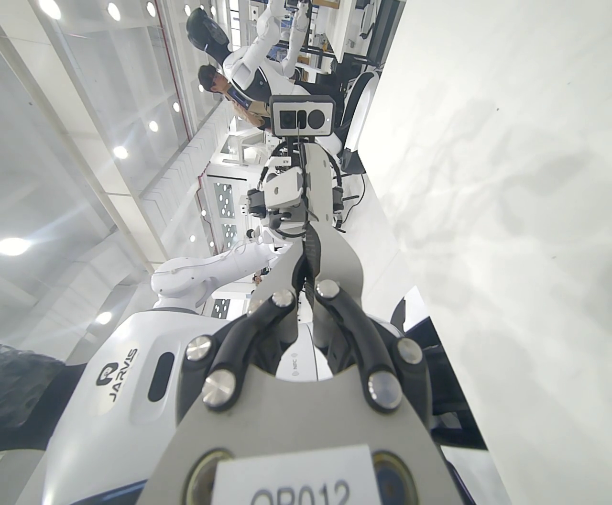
<question>ok so pixel x=96, y=276 and pixel x=560, y=181, which one is further away from the camera in this shot</question>
<answer>Pixel x=96, y=276</answer>
<question>What's the distance from my viewpoint to pixel x=344, y=251 in cm? A rough figure will do.</question>
<answer>10 cm</answer>
<question>In the actual world, pixel x=473, y=327 is how far from pixel x=560, y=181 in cm? A rough figure will do.</question>
<answer>14 cm</answer>
